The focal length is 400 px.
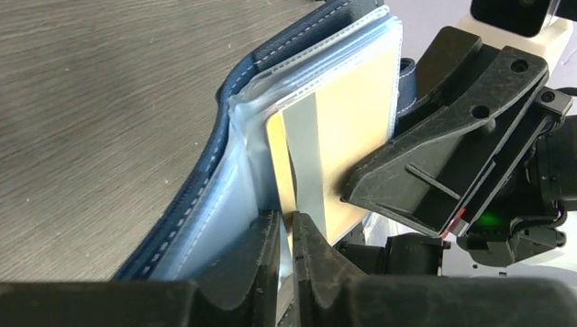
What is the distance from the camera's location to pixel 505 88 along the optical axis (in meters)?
0.183

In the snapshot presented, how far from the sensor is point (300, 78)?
0.371 ft

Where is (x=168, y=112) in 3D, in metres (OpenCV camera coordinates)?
(-0.091, -0.039, 0.301)

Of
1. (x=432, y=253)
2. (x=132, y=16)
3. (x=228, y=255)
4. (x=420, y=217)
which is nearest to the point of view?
(x=228, y=255)

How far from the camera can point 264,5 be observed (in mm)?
421

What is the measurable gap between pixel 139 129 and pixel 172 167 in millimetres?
41

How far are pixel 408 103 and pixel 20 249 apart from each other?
8.25 inches

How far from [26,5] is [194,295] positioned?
0.240 m

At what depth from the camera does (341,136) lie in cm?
13.8

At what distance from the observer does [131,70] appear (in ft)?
0.892

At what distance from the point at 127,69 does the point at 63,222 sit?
108 millimetres

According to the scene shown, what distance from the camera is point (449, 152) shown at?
0.195 metres

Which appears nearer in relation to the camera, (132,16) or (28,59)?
(28,59)

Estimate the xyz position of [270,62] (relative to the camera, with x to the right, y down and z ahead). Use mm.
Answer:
(-5, -29, 116)

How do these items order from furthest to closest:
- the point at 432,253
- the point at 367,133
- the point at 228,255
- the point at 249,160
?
the point at 432,253, the point at 367,133, the point at 249,160, the point at 228,255

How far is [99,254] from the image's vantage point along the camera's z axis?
24.8cm

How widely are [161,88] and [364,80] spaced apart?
20.7 centimetres

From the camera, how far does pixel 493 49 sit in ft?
0.673

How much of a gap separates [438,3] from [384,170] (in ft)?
1.898

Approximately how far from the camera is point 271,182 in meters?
0.127

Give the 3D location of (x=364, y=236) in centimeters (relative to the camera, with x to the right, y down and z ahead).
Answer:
(12.4, 11.9, 64.2)

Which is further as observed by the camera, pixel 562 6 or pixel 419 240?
pixel 419 240

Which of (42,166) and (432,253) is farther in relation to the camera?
(432,253)
